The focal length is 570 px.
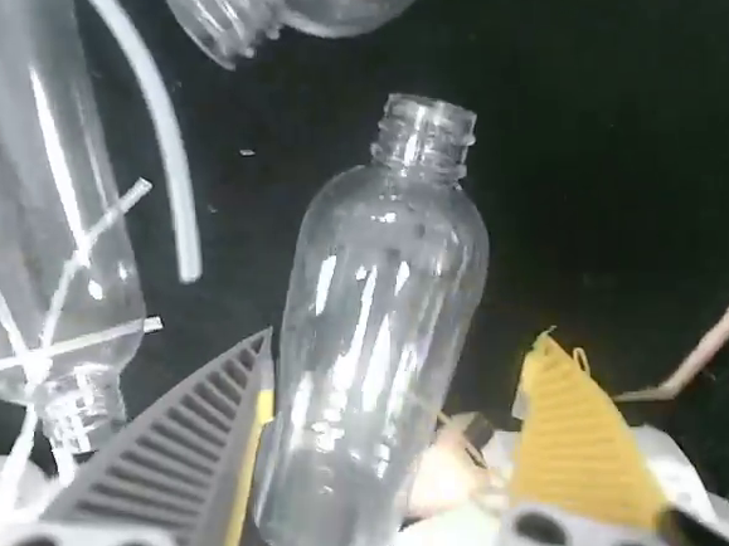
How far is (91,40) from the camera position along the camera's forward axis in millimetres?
174

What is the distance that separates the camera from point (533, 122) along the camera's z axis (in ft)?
0.531

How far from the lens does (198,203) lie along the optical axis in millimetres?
184

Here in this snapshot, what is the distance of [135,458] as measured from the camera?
0.332ft

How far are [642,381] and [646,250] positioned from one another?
0.143 feet

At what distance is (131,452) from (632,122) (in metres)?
0.148

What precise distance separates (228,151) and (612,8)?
116mm

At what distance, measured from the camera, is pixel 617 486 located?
0.100 m

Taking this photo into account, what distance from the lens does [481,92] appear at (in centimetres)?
16.2

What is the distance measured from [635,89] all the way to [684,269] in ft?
0.178

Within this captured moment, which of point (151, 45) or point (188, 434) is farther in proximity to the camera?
point (151, 45)

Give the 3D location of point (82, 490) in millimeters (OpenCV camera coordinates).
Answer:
(-46, 35, 92)

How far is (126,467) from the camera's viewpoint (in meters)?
0.099

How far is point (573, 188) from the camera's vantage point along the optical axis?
0.546 feet

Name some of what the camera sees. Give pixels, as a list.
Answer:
- white dip tube (168,130)

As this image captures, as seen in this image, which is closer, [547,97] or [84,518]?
[84,518]

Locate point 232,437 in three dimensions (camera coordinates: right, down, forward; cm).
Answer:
(-2.7, 3.3, 11.5)
